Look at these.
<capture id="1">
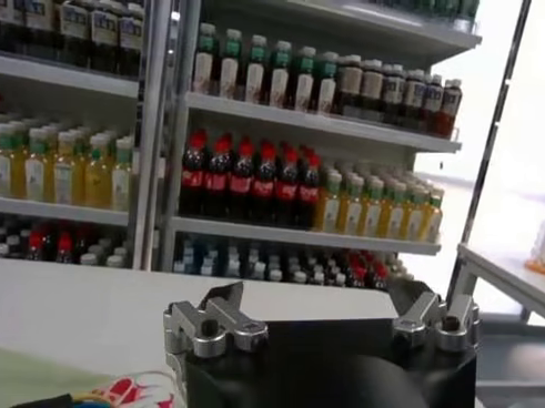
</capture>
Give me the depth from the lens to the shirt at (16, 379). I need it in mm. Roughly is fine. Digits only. 345
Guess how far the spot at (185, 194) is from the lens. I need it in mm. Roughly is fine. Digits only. 1113
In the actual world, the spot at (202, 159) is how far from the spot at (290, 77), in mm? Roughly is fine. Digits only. 365
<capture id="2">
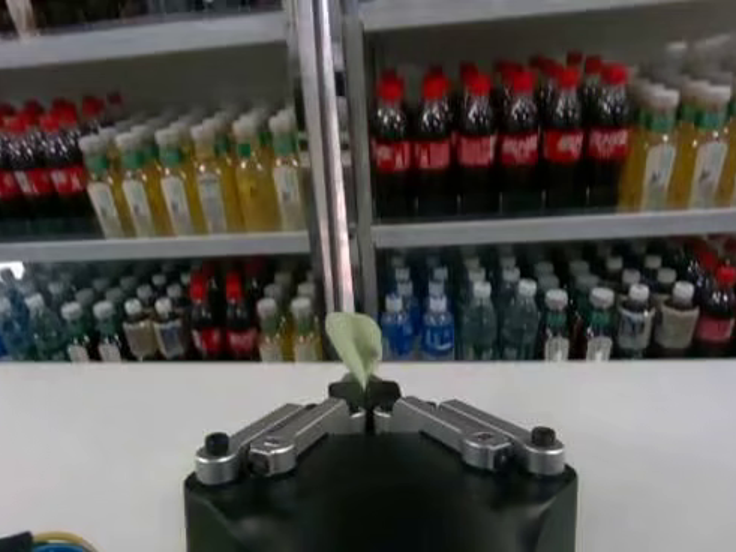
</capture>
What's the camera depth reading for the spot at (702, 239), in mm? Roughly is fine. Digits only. 1009
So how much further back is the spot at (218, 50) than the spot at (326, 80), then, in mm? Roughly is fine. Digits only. 409
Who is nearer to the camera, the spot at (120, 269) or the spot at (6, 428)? spot at (6, 428)
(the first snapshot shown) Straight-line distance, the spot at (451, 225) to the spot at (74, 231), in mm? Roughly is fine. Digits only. 1584
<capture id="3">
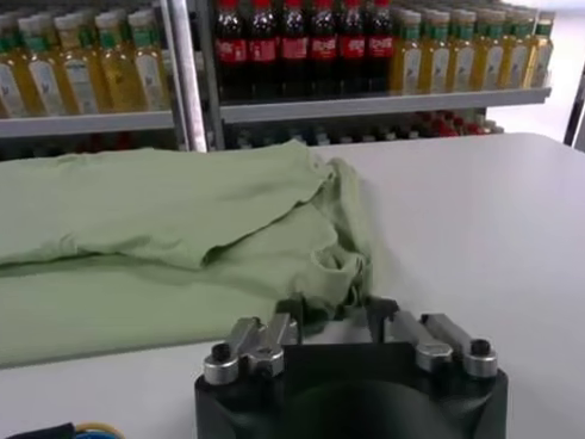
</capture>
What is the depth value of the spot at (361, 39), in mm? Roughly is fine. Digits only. 893
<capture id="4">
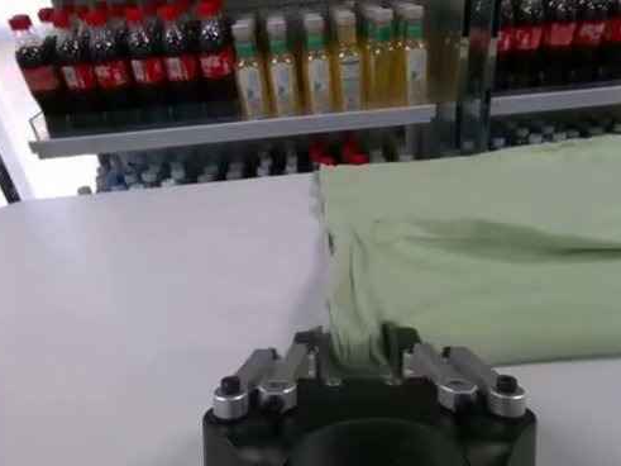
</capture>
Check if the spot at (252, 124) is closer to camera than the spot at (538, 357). No
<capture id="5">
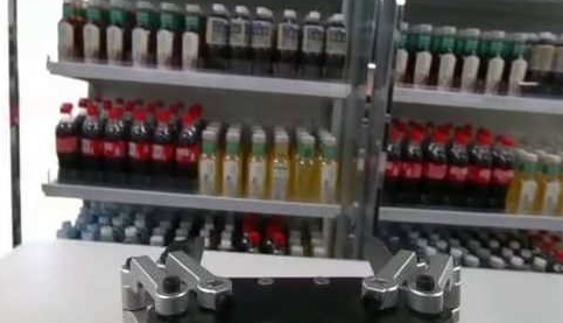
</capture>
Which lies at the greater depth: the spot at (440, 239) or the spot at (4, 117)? spot at (4, 117)
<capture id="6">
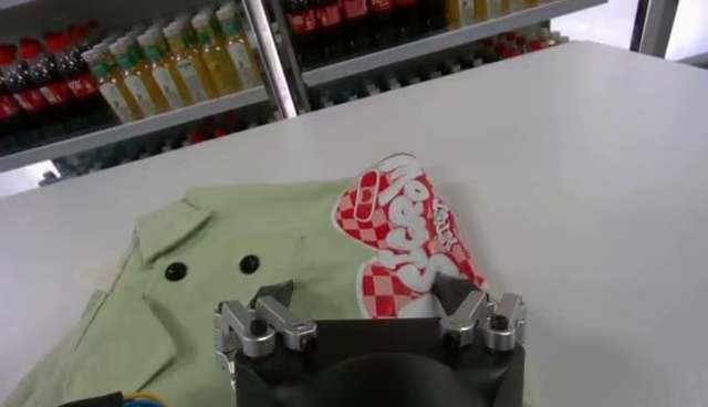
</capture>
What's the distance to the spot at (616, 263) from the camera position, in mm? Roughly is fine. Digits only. 219
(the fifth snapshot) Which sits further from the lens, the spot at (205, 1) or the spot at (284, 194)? spot at (205, 1)
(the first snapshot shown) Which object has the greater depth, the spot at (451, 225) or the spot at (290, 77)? spot at (451, 225)
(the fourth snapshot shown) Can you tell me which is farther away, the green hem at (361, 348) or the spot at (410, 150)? spot at (410, 150)
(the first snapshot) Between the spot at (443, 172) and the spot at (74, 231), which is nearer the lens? spot at (74, 231)
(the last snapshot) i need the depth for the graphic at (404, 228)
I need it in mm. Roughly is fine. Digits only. 247
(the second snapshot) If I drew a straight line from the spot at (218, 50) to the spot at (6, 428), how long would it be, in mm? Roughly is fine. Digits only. 991
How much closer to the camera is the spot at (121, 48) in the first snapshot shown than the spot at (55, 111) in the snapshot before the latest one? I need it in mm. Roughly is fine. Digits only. 602
